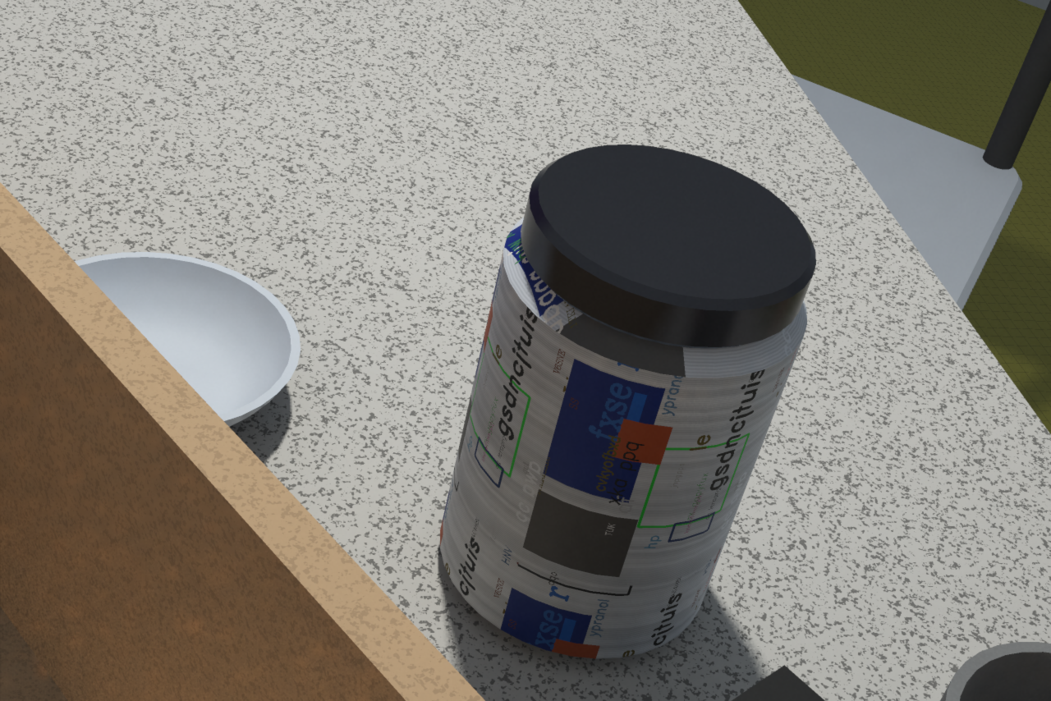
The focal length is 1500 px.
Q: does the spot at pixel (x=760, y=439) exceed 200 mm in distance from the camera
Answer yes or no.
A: yes
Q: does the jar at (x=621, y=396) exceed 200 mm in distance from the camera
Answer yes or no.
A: yes
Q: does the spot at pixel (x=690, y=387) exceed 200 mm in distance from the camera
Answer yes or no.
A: yes
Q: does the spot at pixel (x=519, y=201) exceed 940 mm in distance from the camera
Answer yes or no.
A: no
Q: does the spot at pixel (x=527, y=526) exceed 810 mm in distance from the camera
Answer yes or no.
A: no
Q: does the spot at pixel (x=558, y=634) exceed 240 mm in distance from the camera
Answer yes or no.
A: yes
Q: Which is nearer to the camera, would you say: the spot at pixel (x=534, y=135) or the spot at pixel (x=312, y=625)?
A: The spot at pixel (x=312, y=625) is closest.
